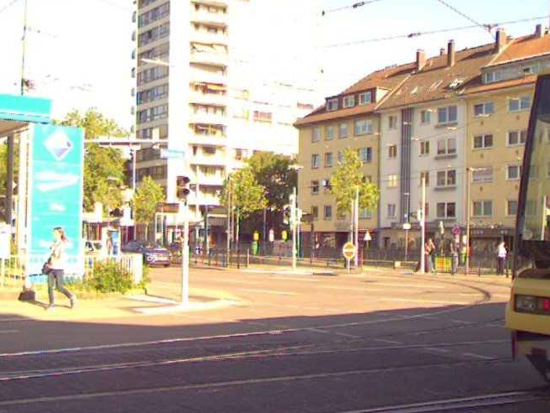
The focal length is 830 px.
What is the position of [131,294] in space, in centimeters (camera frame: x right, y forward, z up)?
(-333, 1862, -194)

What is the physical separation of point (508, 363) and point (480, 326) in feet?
2.65

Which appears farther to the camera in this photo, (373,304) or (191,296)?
(191,296)

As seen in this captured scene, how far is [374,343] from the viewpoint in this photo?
35.2 ft

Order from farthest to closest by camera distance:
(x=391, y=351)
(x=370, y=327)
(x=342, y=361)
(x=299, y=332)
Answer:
1. (x=370, y=327)
2. (x=299, y=332)
3. (x=391, y=351)
4. (x=342, y=361)

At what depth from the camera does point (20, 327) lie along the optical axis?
38.7 feet

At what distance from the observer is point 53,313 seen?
14870mm

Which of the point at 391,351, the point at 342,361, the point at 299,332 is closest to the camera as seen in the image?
the point at 342,361

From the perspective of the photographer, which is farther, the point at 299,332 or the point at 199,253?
the point at 199,253

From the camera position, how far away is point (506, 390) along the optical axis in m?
7.71

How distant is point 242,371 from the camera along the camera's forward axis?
823 cm

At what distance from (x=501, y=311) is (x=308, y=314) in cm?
823

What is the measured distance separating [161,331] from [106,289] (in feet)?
26.3

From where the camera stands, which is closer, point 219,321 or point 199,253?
point 219,321

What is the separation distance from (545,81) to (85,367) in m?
4.95

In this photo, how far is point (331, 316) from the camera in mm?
14175

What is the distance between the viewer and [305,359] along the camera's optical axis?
9.19 metres

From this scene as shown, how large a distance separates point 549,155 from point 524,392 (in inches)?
93.0

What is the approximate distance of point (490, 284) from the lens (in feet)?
23.1

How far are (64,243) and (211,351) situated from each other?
7895 millimetres

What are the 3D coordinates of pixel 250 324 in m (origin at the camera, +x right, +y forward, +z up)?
(-0.42, 12.83, -1.76)

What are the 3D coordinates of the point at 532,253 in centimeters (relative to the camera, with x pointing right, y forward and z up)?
(204, 698, -37)

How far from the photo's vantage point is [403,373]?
8.32 metres
